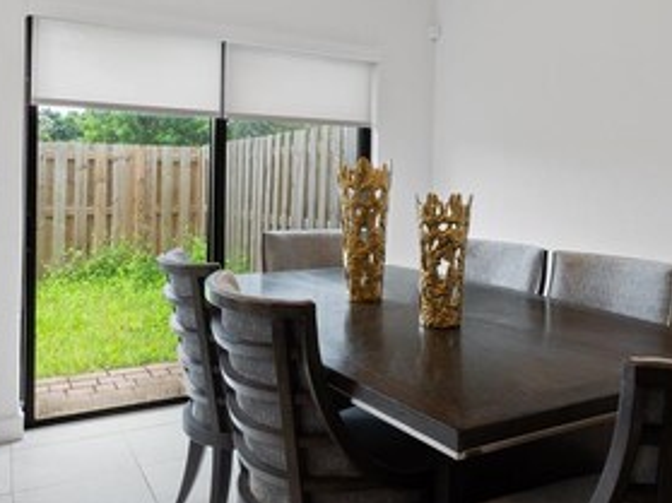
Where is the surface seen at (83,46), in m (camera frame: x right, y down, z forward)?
(-1.15, -0.97, 3.22)

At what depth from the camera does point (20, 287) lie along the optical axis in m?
3.25

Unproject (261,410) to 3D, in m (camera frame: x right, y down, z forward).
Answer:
(-0.15, 0.35, 1.57)

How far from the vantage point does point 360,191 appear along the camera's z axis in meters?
2.07

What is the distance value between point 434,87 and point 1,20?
7.54ft

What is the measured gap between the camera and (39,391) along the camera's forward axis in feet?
11.7

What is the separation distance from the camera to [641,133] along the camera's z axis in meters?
2.71

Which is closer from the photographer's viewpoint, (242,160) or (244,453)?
(244,453)

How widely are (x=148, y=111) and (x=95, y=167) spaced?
37 centimetres

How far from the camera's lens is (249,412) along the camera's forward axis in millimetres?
1614

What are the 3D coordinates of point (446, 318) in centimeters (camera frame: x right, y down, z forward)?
(31, 18, 184)

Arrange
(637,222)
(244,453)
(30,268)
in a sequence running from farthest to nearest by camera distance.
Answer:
(30,268) → (637,222) → (244,453)

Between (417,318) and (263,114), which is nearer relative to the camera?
(417,318)

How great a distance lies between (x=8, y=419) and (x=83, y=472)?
0.57 metres

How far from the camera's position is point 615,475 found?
0.99 metres

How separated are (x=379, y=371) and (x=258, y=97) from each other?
2.50 m

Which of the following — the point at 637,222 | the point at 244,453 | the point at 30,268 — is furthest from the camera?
the point at 30,268

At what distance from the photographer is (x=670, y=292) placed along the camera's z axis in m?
2.01

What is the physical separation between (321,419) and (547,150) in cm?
223

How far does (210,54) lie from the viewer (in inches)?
137

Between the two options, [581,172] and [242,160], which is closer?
[581,172]

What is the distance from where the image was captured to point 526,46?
131 inches

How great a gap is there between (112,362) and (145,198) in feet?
2.89
